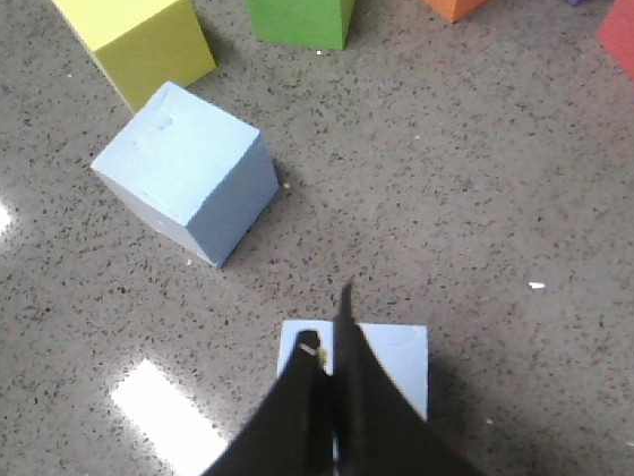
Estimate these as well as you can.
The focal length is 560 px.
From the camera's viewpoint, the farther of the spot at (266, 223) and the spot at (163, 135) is the spot at (266, 223).
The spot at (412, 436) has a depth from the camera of 76 mm.
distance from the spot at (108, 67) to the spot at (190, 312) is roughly 141 mm
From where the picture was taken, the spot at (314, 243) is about 308 mm away.
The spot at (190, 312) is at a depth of 299 mm.
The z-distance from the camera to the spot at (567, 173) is 310 mm.
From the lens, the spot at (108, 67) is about 305 mm away.
